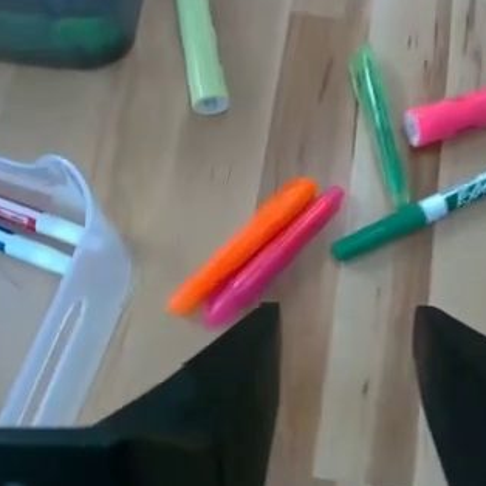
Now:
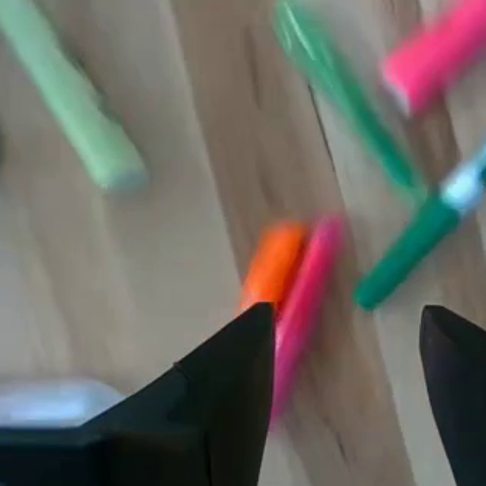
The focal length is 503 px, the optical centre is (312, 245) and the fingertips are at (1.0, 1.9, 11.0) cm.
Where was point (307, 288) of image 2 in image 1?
[301, 230]
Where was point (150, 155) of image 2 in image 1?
[233, 102]
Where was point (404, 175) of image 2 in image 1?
[397, 183]
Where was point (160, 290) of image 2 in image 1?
[194, 190]
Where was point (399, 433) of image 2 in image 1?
[326, 357]
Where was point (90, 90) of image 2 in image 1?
[214, 42]
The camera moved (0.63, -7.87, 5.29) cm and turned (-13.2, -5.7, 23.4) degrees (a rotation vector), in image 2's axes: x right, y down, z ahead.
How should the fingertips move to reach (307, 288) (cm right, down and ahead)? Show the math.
Match in image 1: (301, 230)
Lens distortion: small
Corrected for the turn = (301, 230) rotated by (13.2, 5.7, -23.4) degrees = (321, 110)
Shift in y = 110 - 288 = -178 px
Pixels from centre = 110 - 245 = -135 px
Depth = (focal length * move down - pixels from centre * move ahead) / shift = (503 * (-7.87) - (-135) * 5.29) / (-178) = (-3958.61 - (-714.15)) / (-178) = -3244.46 / (-178) = 18.2 cm
Right of the camera = (x - centre x) * depth / focal length = (307 - 312) * 18.2 / 503 = -0.2 cm
Down from the camera = (y - centre y) * depth / focal length = (288 - 245) * 18.2 / 503 = 1.6 cm
Offset = (right, down, depth) - fingertips = (-0.2, 1.6, 18.2) - (1.0, 1.9, 11.0) = (-1.2, -0.3, 7.2) cm
Between the fingers? no
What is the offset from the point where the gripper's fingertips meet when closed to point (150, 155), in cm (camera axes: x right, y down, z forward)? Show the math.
Match in image 1: (233, 102)
Lens distortion: small
Corrected for the turn = (233, 102) rotated by (13.2, 5.7, -23.4) degrees = (200, 11)
Shift in y = 11 - 155 = -144 px
Pixels from centre = 11 - 245 = -234 px
Depth = (focal length * move down - pixels from centre * move ahead) / shift = (503 * (-7.87) - (-234) * 5.29) / (-144) = (-3958.61 - (-1237.86)) / (-144) = -2720.75 / (-144) = 18.9 cm
Right of the camera = (x - centre x) * depth / focal length = (150 - 312) * 18.9 / 503 = -6.1 cm
Down from the camera = (y - centre y) * depth / focal length = (155 - 245) * 18.9 / 503 = -3.4 cm
Offset = (right, down, depth) - fingertips = (-6.1, -3.4, 18.9) - (1.0, 1.9, 11.0) = (-7.1, -5.3, 7.9) cm
Between the fingers? no
